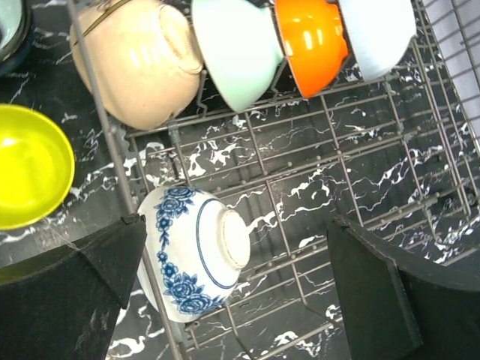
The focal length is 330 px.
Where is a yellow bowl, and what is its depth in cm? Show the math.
Pixel: (4, 166)
Endpoints: (3, 104), (3, 229)
Apparent size = 229 - 104 = 125 px
True size ≈ 11.4 cm
Distance = focal length × true size / apparent size = 330 × 11.4 / 125 = 30.1 cm
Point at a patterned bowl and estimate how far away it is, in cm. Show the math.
Pixel: (198, 241)
Endpoints: (180, 186), (217, 307)
Apparent size = √((217 - 180)² + (307 - 186)²) = 127 px
True size ≈ 10.1 cm
Distance = focal length × true size / apparent size = 330 × 10.1 / 127 = 26.2 cm
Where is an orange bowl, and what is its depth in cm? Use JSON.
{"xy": [309, 18], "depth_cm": 31.9}
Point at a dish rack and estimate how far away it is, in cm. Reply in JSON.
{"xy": [448, 181], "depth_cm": 52.6}
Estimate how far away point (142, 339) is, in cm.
36.3
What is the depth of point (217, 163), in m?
0.41
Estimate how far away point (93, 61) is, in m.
0.24
